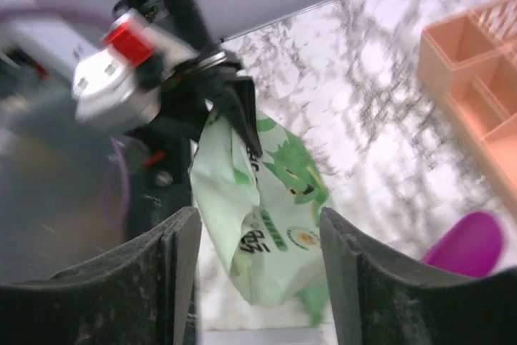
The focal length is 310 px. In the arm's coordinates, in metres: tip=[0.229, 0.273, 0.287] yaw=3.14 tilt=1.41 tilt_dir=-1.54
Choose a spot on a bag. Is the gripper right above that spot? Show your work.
Bag: pixel (286, 198)
Where the gripper would land: (299, 270)
Error right in the image ≈ -0.014 m
Error up in the image ≈ 0.081 m
Image right, in the arm's axes = (cos(yaw), sin(yaw)) = (cos(3.14), sin(3.14)) = (-1.000, 0.002)
Image up, in the arm's axes = (-sin(yaw), cos(yaw)) = (-0.002, -1.000)
Move = error right * image right + error up * image up = -0.014 * (-1.000, 0.002) + 0.081 * (-0.002, -1.000) = (0.014, -0.081) m
New position = tip + move = (0.229, 0.273) + (0.014, -0.081) = (0.243, 0.192) m
Distance to move = sqrt(0.014^2 + (-0.081)^2) = 0.082 m
Lined up (within 0.02 m)? 0.082 >= 0.02, so no
